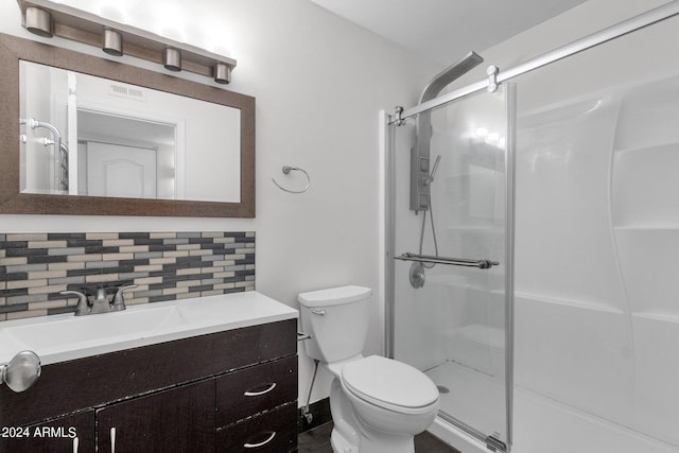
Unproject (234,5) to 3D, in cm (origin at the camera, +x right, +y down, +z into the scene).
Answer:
(-52, -111, 164)

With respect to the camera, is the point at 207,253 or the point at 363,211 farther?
the point at 363,211

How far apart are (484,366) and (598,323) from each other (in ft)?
2.43

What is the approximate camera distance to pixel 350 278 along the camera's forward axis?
7.01 feet

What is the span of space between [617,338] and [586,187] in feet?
2.87

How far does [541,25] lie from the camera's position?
7.21 ft

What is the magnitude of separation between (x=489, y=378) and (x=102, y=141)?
215 centimetres

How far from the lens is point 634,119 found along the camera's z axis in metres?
1.78

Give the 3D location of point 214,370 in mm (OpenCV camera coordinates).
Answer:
(-435, 503, 1145)

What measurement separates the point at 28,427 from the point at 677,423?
260 cm

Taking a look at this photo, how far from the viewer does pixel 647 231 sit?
1734 millimetres

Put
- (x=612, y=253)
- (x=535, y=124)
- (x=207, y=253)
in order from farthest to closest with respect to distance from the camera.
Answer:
(x=535, y=124) → (x=612, y=253) → (x=207, y=253)

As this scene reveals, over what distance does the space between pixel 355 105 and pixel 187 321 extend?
1.62 metres

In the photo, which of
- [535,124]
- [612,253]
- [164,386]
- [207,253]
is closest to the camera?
[164,386]

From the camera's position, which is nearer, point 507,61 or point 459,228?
point 459,228

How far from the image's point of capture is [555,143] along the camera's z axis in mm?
2107

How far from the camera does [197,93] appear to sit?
1.55 meters

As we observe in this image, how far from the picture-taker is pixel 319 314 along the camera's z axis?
172 cm

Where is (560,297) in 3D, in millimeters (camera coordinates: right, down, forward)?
(1402, 451, 2080)

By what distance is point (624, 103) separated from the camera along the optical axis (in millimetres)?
1817

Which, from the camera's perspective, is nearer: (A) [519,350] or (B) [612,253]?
(B) [612,253]

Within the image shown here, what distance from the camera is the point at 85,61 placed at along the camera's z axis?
4.24 ft

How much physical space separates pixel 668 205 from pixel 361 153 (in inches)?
65.6
